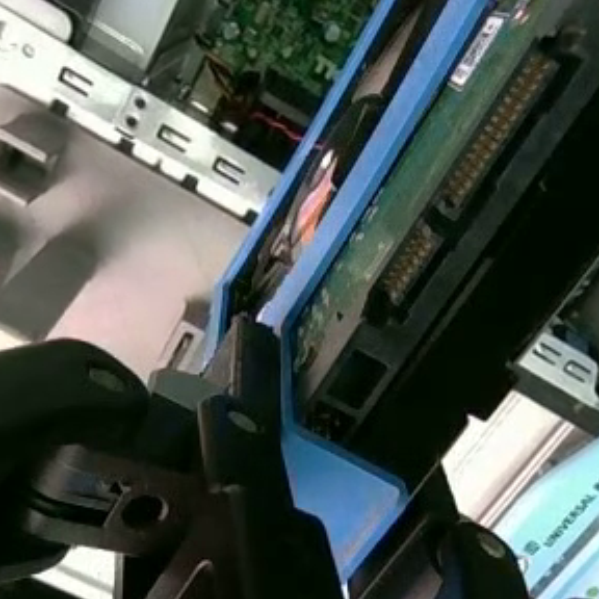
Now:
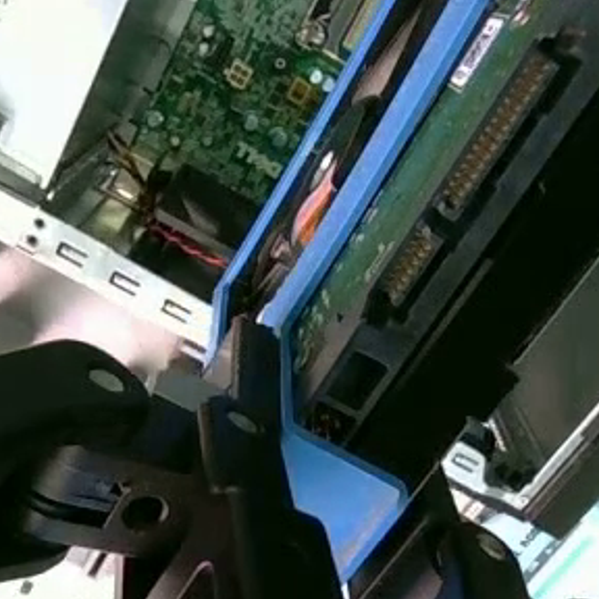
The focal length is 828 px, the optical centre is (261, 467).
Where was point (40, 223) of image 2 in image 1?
[141, 103]
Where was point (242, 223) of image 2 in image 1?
hidden
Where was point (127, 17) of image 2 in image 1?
out of view
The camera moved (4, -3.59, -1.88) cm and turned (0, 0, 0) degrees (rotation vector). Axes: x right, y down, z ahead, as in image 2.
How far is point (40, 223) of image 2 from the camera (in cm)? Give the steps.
In image 1: (141, 103)
Lens distortion: small
Without the rotation = (141, 103) rotated by (0, 0, 0) degrees = (141, 103)
Parallax in y = 103 − 223 = -120 px
Pixels from centre = 103 − 467 = -364 px
Depth = (focal length × move down − pixels from centre × move ahead) / parallax = (828 × (-3.59) − (-364) × (-1.88)) / (-120) = (-2972.52 − 684.32) / (-120) = -3656.84 / (-120) = 30.5 cm
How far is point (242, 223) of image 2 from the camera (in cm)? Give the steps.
In image 1: hidden, so can't triangulate
Estimated depth ≈ 36.3 cm
